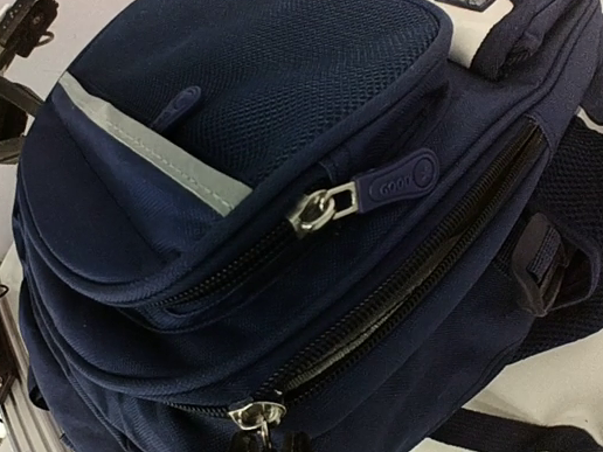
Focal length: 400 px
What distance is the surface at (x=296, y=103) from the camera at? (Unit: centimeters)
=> roughly 12.2 centimeters
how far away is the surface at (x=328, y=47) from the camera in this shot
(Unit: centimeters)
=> roughly 13.2 centimeters
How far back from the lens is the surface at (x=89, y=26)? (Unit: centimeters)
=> roughly 55.0 centimeters
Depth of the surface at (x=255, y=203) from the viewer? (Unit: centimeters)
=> roughly 10.4 centimeters
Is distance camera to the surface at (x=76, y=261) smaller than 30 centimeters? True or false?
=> true
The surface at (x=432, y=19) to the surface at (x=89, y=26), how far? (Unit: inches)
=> roughly 25.1 inches
